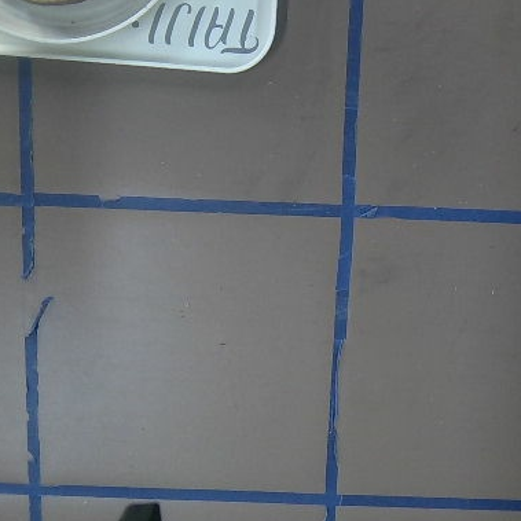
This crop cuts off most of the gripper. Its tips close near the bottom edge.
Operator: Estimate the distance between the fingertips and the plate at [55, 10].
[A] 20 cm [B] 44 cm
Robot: B
